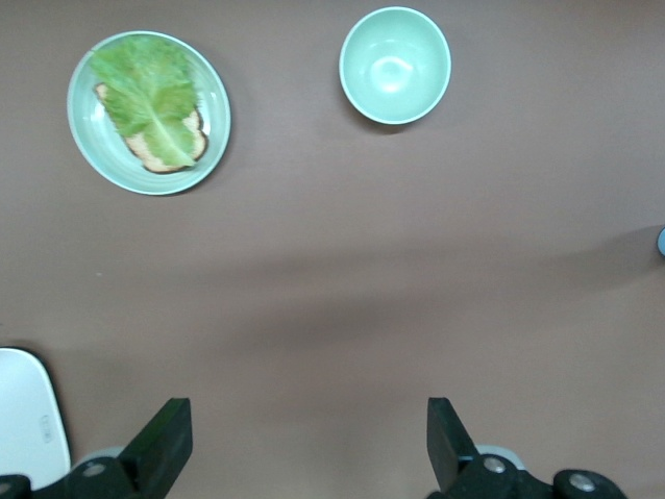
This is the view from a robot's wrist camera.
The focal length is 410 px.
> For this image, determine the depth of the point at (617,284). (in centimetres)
61.1
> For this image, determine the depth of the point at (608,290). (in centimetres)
61.2
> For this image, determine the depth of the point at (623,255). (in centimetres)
60.4
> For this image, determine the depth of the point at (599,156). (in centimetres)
57.6
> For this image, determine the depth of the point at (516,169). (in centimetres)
57.3
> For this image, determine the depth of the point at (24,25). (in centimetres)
51.2
